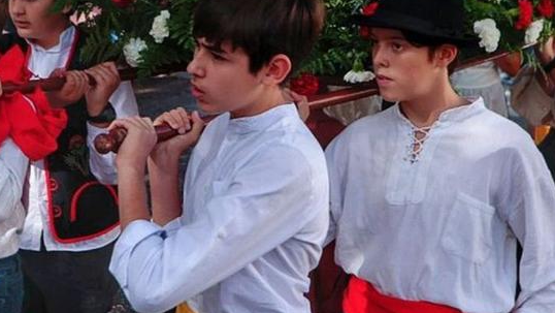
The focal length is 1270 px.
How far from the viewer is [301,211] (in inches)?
106

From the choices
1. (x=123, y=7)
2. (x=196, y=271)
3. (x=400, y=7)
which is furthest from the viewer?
(x=123, y=7)

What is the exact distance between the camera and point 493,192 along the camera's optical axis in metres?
3.16

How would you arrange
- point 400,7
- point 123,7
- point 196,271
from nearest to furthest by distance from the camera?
1. point 196,271
2. point 400,7
3. point 123,7

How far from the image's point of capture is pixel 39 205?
3.82m

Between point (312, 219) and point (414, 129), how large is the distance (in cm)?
59

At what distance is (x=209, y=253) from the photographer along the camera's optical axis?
2.60m

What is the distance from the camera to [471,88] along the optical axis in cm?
565

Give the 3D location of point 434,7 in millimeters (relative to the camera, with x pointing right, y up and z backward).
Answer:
(381, 361, -3104)

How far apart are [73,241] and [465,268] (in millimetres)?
1267

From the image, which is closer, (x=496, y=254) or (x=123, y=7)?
(x=496, y=254)

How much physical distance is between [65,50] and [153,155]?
3.99 feet

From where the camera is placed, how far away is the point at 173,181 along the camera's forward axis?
2.89 m

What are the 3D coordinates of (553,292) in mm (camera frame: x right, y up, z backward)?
(672, -332, -3152)

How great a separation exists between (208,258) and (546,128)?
9.37 feet

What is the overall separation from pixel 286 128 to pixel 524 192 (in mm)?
703

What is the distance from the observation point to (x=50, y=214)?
3797 mm

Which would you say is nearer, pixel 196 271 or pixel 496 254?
pixel 196 271

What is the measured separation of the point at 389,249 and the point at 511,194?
0.33 meters

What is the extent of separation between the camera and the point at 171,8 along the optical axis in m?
3.71

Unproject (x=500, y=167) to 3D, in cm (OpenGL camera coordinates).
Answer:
(54, -3, -314)

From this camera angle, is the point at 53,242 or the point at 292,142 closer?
the point at 292,142

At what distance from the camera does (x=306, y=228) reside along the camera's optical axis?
2757 mm
